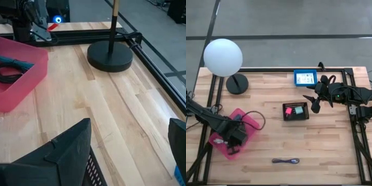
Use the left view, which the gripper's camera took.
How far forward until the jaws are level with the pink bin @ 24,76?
0.294 metres in the pointing direction.
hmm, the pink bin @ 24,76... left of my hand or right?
Left for the pink bin @ 24,76.
